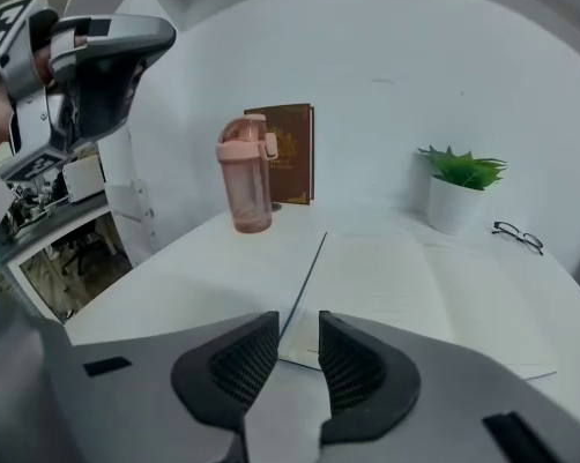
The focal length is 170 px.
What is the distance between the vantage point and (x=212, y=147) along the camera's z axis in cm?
46.9

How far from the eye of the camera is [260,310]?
0.540 feet

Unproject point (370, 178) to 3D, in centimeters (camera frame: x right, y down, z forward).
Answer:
(18.1, -12.0, 36.0)

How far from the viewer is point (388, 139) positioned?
0.31 m

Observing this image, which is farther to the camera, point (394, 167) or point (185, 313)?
point (394, 167)

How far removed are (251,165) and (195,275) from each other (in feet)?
0.54

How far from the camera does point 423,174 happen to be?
1.013ft

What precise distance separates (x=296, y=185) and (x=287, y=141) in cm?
9.8

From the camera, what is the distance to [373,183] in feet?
1.19

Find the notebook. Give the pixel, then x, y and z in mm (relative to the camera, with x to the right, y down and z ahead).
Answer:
(437, 300), at (160, 78, 149)

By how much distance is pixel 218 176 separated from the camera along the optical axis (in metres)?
0.50

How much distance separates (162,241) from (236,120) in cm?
45.4

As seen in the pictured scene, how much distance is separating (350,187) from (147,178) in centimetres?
54.2

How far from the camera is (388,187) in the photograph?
13.88 inches

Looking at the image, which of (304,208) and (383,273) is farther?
(304,208)

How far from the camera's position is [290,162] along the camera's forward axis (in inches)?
14.22

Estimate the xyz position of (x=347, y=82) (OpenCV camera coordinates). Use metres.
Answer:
(0.115, -0.309, 0.281)

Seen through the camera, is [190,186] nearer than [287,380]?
No
